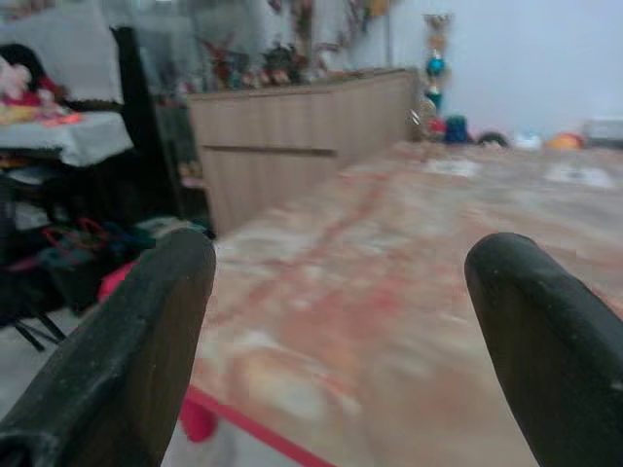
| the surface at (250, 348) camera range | 33 cm |
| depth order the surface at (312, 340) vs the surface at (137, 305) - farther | The surface at (312, 340) |
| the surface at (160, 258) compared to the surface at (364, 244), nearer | The surface at (160, 258) |
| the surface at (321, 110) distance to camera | 103 cm |
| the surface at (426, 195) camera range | 66 cm |
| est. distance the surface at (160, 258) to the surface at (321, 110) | 100 cm |
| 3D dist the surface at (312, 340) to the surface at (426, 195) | 41 cm |
